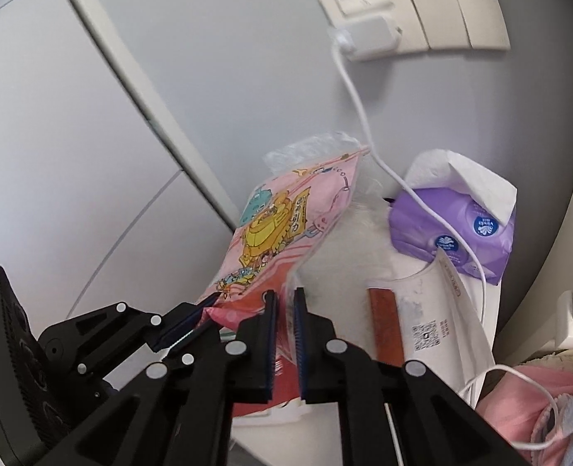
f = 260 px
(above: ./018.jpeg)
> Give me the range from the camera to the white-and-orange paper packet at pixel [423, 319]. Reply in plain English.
The white-and-orange paper packet at pixel [423, 319] has a depth from the camera of 21.3 cm.
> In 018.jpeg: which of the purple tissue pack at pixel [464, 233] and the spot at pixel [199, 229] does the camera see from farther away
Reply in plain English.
Measured from the camera, the farther of the purple tissue pack at pixel [464, 233] and the spot at pixel [199, 229] is the spot at pixel [199, 229].
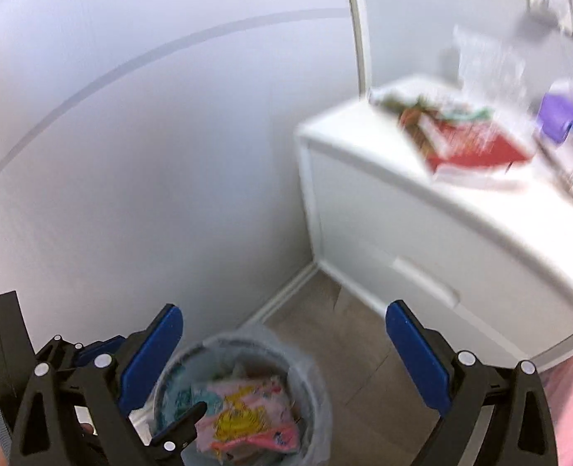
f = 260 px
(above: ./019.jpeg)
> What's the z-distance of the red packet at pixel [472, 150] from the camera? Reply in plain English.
The camera sees the red packet at pixel [472, 150] at a depth of 20.0 cm.
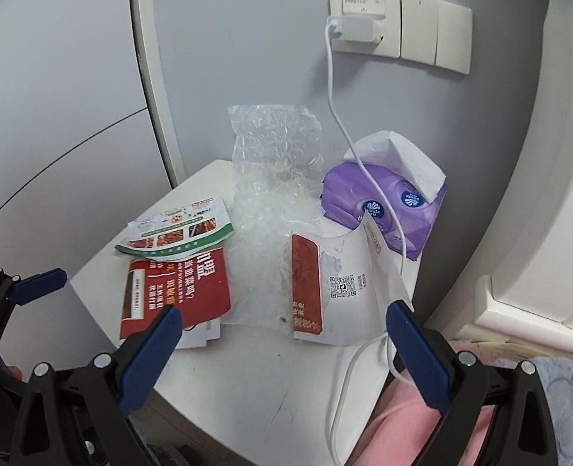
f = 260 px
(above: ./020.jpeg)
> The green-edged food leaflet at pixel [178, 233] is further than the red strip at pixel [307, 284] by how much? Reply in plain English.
Along the optical axis, the green-edged food leaflet at pixel [178, 233] lies beyond the red strip at pixel [307, 284] by 6.2 cm.
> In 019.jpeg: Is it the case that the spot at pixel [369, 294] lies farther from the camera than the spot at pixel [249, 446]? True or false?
True.
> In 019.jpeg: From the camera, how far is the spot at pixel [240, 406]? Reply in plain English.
The range from the camera to the spot at pixel [240, 406] is 33.2 cm.
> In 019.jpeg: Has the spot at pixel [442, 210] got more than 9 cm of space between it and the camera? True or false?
True.
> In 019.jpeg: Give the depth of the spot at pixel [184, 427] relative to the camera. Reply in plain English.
The camera is separated from the spot at pixel [184, 427] by 12.0 cm.
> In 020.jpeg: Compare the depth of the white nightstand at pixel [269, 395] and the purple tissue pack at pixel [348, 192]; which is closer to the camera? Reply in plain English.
In the comparison between the white nightstand at pixel [269, 395] and the purple tissue pack at pixel [348, 192], the closer to the camera is the white nightstand.
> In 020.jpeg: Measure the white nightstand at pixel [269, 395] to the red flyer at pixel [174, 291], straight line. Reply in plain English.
The actual distance between the white nightstand at pixel [269, 395] and the red flyer at pixel [174, 291] is close to 14.2 cm.
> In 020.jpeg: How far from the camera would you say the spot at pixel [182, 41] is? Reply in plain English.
The camera's distance to the spot at pixel [182, 41] comes out to 32.6 cm.
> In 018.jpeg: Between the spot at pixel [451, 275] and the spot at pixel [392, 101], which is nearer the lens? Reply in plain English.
Between the spot at pixel [392, 101] and the spot at pixel [451, 275], the one more in the foreground is the spot at pixel [451, 275].
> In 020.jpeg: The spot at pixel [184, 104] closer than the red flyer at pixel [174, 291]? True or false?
False.
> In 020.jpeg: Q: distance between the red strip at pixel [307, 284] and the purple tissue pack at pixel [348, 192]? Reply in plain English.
The 3D distance between the red strip at pixel [307, 284] and the purple tissue pack at pixel [348, 192] comes to 11.1 cm.
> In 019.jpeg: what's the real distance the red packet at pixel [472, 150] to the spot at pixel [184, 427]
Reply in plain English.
The Euclidean distance from the red packet at pixel [472, 150] to the spot at pixel [184, 427] measures 34.1 cm.
